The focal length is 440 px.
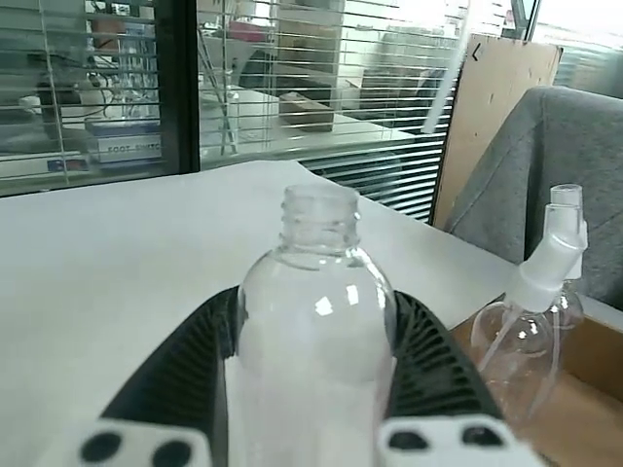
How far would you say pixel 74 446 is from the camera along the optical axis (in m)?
0.070

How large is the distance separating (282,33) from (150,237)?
1.738ft

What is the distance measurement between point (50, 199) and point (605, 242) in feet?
2.058

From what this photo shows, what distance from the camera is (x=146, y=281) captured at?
39.7 centimetres

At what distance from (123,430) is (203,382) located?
2.0cm

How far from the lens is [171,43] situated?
0.693 meters

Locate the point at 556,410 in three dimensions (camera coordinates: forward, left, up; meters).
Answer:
(0.315, -0.169, -0.126)

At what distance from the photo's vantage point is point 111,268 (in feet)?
1.351

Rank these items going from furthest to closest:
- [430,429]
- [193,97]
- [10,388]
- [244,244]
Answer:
[193,97] > [244,244] > [10,388] > [430,429]

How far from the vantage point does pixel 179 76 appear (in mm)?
715

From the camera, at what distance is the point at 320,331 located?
113 millimetres

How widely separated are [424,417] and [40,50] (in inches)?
29.91

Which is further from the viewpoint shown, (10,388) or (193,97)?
(193,97)

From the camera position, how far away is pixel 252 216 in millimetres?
552

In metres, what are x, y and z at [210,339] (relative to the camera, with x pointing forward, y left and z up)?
(0.106, 0.026, -0.026)

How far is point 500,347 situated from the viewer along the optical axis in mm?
259

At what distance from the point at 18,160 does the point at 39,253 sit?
0.327m

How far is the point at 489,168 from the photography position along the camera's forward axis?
0.537 m

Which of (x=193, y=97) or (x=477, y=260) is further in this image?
(x=193, y=97)

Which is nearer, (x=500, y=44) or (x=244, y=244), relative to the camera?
(x=244, y=244)

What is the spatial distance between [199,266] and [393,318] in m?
0.337

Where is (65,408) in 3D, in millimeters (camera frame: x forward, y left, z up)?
(268, 155, -106)

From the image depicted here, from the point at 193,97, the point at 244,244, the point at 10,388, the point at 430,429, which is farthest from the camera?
the point at 193,97
